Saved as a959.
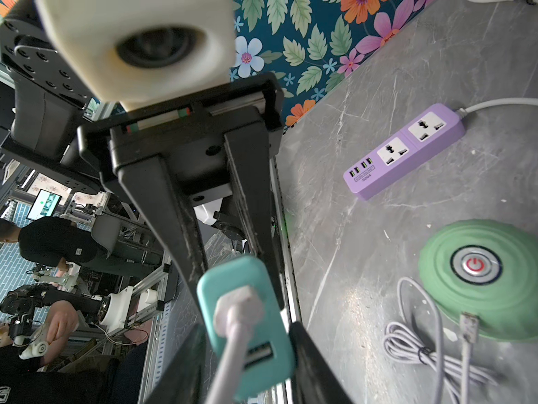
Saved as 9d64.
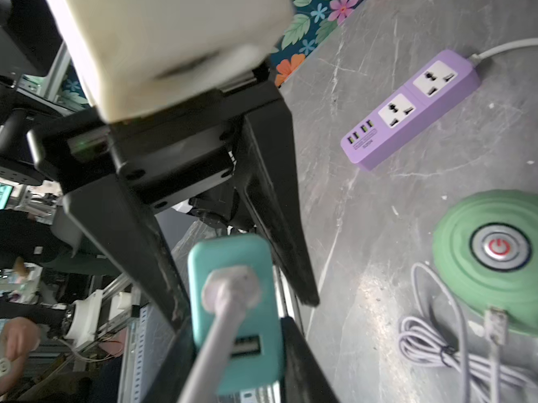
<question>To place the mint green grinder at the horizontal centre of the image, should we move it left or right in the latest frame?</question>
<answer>Left.</answer>
